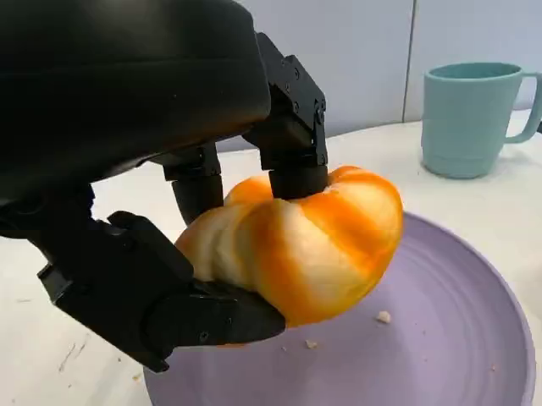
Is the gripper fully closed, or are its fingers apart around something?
Apart, holding something
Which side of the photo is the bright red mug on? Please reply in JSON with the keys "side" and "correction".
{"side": "right", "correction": "The mug is a pale blue-green, not bright red."}
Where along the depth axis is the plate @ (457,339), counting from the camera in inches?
6.6 in
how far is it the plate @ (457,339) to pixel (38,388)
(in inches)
9.3 in
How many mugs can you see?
One mug
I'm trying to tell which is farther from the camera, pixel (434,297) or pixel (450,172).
Pixel (450,172)
